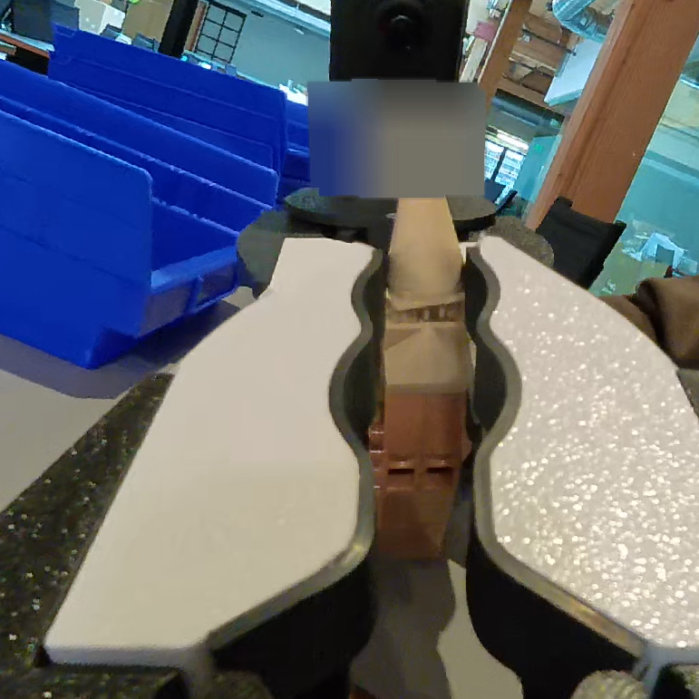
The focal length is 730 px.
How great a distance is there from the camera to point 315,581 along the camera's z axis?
71 millimetres

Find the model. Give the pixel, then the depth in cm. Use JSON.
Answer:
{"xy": [419, 479], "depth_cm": 14.7}

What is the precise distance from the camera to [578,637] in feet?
0.22

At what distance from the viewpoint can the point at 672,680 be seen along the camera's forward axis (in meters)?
0.06

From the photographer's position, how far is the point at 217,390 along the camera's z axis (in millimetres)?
95

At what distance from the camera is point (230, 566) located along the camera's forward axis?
0.07 meters

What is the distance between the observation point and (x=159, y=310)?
36.5 cm

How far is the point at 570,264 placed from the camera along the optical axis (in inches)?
43.23

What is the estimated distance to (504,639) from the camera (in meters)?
0.08
